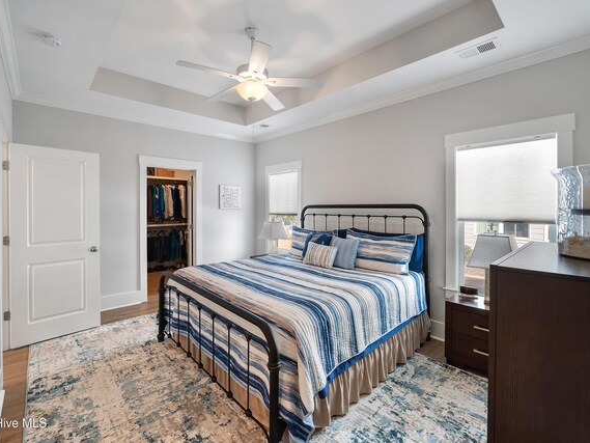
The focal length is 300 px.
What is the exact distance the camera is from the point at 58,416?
6.56ft

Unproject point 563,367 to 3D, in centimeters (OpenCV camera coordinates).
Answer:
(56, 30, 65)

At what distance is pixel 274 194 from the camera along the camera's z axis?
542 cm

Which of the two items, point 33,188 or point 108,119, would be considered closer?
point 33,188

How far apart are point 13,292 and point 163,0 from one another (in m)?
3.17

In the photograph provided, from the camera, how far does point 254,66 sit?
8.30 feet

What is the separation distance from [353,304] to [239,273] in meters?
1.23

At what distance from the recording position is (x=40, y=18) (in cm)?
212

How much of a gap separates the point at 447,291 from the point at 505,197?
1.08 metres

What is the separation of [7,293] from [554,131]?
17.4ft

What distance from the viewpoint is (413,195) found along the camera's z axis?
11.4ft

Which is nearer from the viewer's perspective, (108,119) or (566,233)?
(566,233)

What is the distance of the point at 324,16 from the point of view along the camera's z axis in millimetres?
2631

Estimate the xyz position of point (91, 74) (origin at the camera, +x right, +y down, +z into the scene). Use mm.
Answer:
(-2060, -1489, 2989)

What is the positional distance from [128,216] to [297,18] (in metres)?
3.35

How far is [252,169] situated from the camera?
18.8ft

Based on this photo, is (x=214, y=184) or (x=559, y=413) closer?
(x=559, y=413)

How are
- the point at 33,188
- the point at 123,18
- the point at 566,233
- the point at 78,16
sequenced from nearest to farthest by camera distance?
the point at 566,233 < the point at 78,16 < the point at 123,18 < the point at 33,188

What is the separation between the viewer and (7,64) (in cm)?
263

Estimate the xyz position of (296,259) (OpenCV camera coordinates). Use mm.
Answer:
(6, 475, 3749)

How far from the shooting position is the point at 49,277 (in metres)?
3.24

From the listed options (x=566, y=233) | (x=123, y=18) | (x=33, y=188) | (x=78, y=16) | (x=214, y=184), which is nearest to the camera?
(x=566, y=233)

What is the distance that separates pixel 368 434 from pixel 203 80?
401 centimetres
